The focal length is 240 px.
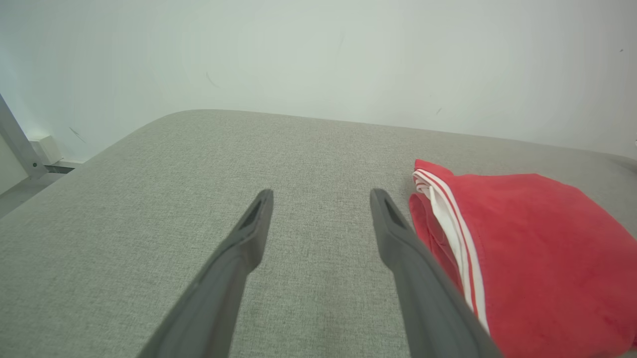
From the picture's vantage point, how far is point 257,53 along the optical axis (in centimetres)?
56.5

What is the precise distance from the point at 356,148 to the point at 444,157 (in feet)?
0.424

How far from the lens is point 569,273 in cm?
18.2

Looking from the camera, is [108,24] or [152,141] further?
[108,24]

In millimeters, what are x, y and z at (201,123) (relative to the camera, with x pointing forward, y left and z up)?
(405, 201, 113)

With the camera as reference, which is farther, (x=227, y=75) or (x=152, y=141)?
(x=227, y=75)

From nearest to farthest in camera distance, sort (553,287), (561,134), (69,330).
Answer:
(69,330)
(553,287)
(561,134)

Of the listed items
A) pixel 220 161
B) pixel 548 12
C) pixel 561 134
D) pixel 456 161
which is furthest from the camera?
pixel 561 134

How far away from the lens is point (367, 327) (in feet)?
0.542

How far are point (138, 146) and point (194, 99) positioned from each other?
35.1 cm

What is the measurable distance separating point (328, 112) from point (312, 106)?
0.144 feet

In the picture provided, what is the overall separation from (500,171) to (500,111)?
0.394m

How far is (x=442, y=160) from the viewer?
0.338 meters

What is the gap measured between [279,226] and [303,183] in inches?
2.61

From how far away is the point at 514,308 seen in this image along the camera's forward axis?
0.530 feet

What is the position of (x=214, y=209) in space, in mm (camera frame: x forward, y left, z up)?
(233, 103, -20)

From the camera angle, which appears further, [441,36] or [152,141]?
[441,36]

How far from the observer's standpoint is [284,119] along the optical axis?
0.443m

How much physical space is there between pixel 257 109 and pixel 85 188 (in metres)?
0.448

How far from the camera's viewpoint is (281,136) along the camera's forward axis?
0.369 metres

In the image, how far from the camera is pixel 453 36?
52.1cm

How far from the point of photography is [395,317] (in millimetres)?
171

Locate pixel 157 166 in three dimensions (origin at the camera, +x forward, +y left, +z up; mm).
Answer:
(288, 198, 28)
